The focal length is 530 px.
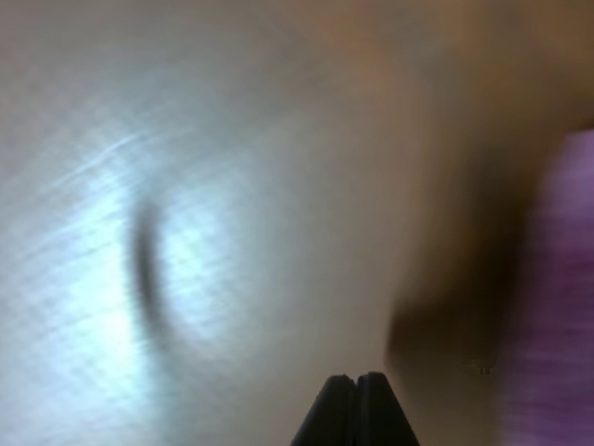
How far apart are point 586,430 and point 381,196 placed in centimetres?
6.0

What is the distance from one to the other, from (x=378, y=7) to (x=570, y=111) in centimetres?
4.0

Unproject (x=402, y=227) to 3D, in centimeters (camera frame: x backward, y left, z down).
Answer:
(-10.3, -2.1, 0.1)

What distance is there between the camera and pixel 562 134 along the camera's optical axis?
0.094 m

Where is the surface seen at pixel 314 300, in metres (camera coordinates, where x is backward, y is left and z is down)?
(-0.111, -0.004, 0.016)

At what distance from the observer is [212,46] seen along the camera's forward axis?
0.334ft

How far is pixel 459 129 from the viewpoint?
9.7 cm

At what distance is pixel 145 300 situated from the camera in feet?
0.385

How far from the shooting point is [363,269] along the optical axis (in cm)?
10.7

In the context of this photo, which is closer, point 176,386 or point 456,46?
point 456,46

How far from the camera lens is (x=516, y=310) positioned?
0.100 meters

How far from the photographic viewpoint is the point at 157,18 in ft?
0.336

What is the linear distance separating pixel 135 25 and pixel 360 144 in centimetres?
4.8

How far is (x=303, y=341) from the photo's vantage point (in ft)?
0.372

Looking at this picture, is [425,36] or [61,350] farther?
[61,350]

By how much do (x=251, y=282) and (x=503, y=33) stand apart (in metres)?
0.069

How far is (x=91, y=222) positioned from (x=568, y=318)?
9.7cm

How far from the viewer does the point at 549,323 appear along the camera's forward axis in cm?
9.5

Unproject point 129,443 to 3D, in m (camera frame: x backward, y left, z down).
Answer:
(-0.127, 0.039, 0.052)

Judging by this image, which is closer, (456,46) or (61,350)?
(456,46)
